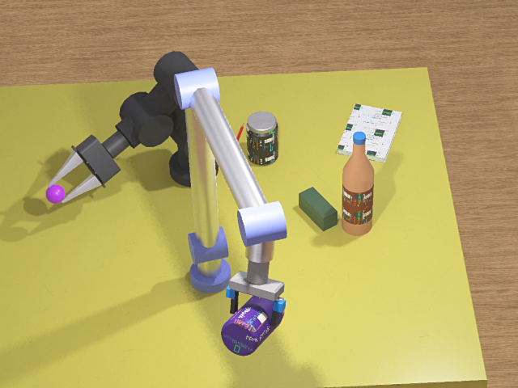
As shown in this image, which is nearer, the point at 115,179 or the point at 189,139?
the point at 189,139

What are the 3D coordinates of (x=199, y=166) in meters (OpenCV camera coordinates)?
(-0.130, -0.061, 3.064)

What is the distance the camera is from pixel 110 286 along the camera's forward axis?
336.9 centimetres

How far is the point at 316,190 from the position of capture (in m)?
3.52

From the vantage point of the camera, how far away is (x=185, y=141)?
348.6 cm

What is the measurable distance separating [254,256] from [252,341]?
0.17 metres

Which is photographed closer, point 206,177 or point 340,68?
point 206,177

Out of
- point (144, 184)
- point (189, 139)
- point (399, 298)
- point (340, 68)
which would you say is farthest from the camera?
point (340, 68)

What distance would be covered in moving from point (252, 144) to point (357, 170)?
15.06 inches

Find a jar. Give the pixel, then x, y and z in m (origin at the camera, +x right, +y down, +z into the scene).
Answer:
(262, 138), at (0.009, -0.142, 3.581)

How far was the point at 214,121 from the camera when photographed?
2848 mm

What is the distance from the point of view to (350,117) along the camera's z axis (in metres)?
3.75

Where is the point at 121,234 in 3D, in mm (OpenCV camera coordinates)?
(-341, 102, 3491)

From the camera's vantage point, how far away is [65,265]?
11.229 feet

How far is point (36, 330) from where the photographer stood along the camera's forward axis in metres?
3.28

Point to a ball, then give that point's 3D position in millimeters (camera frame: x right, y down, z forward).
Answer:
(55, 194), at (-494, 1, 3404)

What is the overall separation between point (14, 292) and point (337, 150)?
0.92 metres

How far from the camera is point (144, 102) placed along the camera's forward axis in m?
3.44

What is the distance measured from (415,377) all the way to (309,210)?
55.7 centimetres
